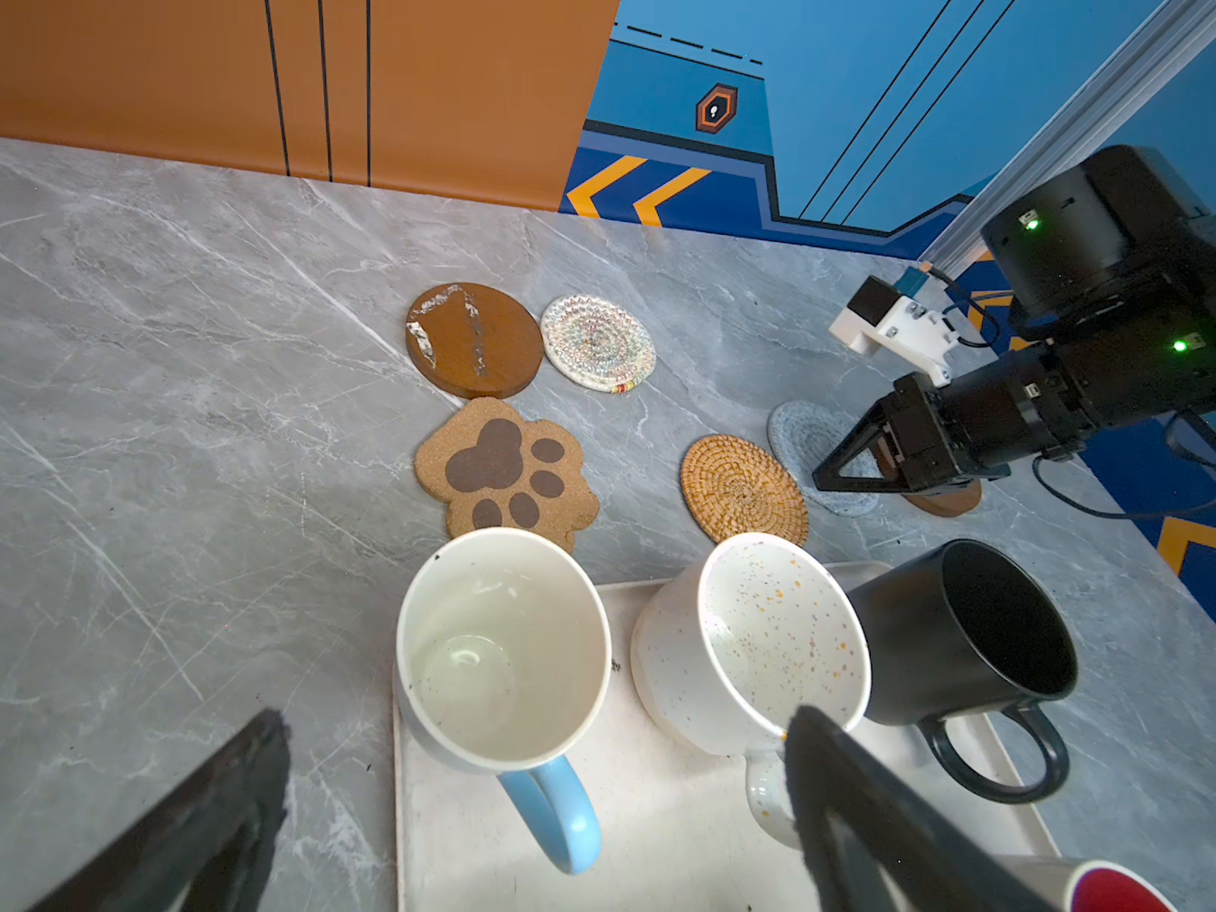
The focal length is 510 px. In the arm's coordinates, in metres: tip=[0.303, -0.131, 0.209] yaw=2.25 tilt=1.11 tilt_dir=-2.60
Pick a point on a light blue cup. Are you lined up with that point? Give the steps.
Light blue cup: at (499, 647)
Going straight down, the gripper lands at: (423, 807)
Gap right in the picture ≈ 0.032 m
Gap up in the picture ≈ 0.070 m
Picture right, in the arm's axes = (cos(yaw), sin(yaw)) = (cos(2.25), sin(2.25)) = (-0.628, 0.778)
Picture up, in the arm's axes = (-sin(yaw), cos(yaw)) = (-0.778, -0.628)
Move = gap right · picture right + gap up · picture up = 0.032 · (-0.628, 0.778) + 0.070 · (-0.778, -0.628) = (-0.075, -0.019) m
New position = tip + move = (0.303, -0.131) + (-0.075, -0.019) = (0.228, -0.150) m
Distance to move = √((-0.075)² + (-0.019)²) = 0.077 m
Lined up (within 0.02 m)? 0.077 ≥ 0.02, so no
